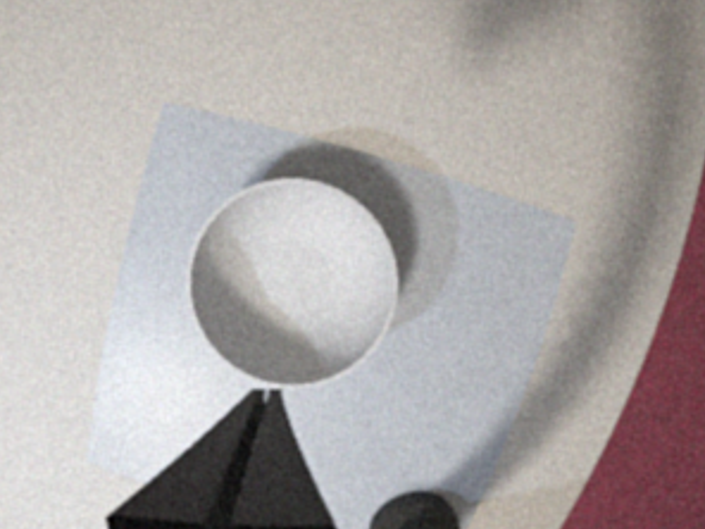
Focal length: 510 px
<question>I'd like to know the distance between the bowl seen at (291, 284) and point (644, 194). Use inches.</question>
<answer>14.0</answer>
<question>Tell me the distance between the camera and the bowl seen at (291, 284). Use inches.</question>
<answer>16.9</answer>
<question>Give me the range from the camera to point (425, 268). Use inches.</question>
<answer>17.3</answer>
<question>please estimate depth for point (117, 91)
Use inches.</question>
<answer>16.0</answer>
<question>What's the spatial distance between point (401, 79) and point (579, 384) (inches)?</question>
<answer>13.2</answer>
<question>I want to know how far point (644, 194) is from the camera. Use inches.</question>
<answer>17.8</answer>
<question>Let me know the depth of point (501, 120). Use inches.</question>
<answer>17.1</answer>
<question>Tell me the distance between the camera and point (579, 384). Use inches.</question>
<answer>18.2</answer>
